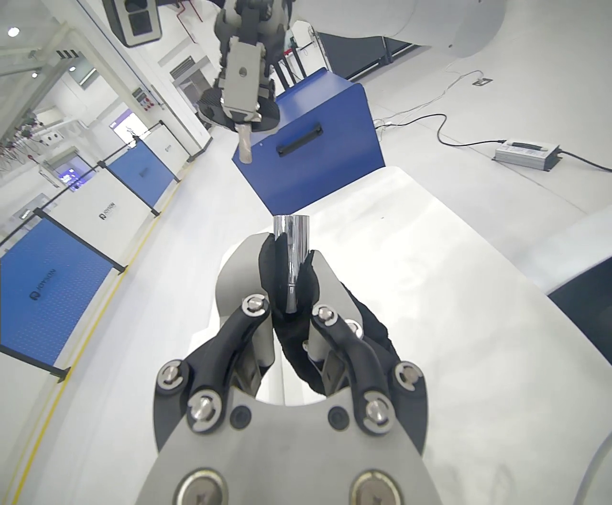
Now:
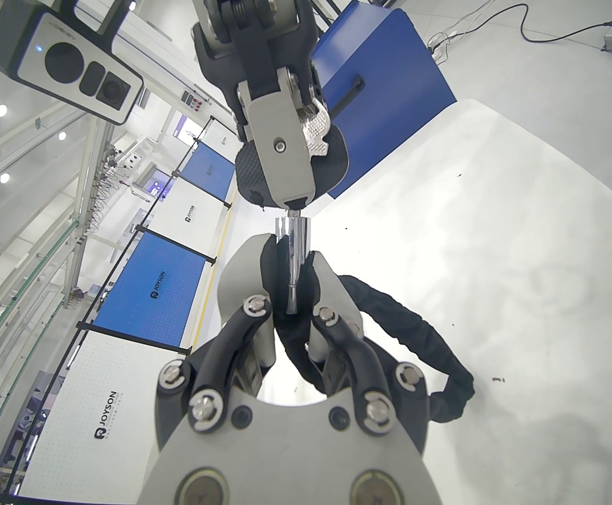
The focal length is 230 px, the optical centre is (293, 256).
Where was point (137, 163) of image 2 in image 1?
[55, 143]
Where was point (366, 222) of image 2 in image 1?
hidden
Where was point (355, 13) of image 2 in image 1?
[323, 78]
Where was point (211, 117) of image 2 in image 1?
[160, 122]
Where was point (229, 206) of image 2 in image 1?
[157, 215]
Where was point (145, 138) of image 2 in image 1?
[74, 120]
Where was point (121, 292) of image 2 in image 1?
out of view
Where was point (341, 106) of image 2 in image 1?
[300, 143]
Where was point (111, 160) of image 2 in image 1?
[26, 130]
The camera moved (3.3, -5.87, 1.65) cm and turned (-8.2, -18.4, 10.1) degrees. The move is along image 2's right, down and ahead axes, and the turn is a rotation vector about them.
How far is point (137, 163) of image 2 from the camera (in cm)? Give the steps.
Same point in image 1: (55, 143)
Lens distortion: too large to triangulate
Depth by eye ~ 498.1 cm
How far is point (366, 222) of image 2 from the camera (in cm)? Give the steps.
Same point in image 1: hidden, so can't triangulate
Depth by eye ~ 53.6 cm
